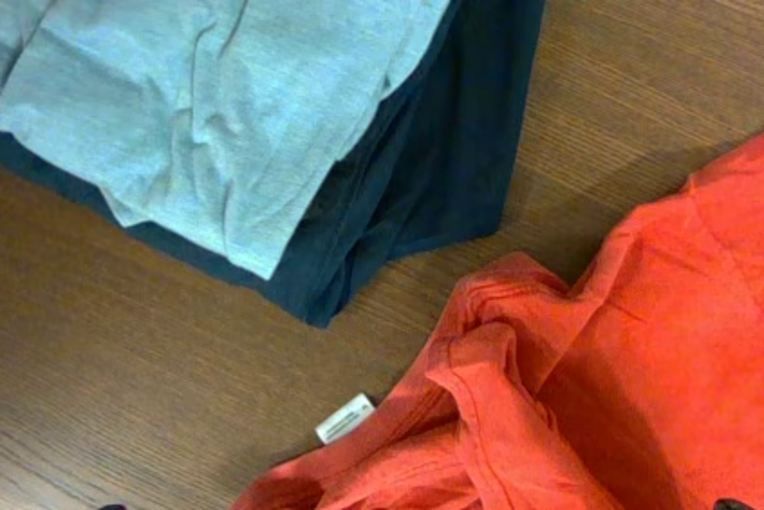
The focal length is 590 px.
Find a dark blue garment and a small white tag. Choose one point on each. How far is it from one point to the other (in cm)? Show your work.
Dark blue garment: at (410, 198), depth: about 28.6 cm
Small white tag: at (358, 409), depth: about 31.5 cm
Gap in the image plane: about 11.1 cm
Depth gap = 31.5 - 28.6 = 2.9 cm
Distance = sqrt(gap in the image plane^2 + depth gap^2) = sqrt(11.1^2 + 2.9^2) = 11.5 cm
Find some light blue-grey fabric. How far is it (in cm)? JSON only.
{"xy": [197, 102], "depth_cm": 23.7}
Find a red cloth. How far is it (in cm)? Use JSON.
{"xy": [759, 364], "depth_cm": 30.1}
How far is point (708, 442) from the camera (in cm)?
30.3
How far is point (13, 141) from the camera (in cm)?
27.7
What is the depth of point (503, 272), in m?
0.30
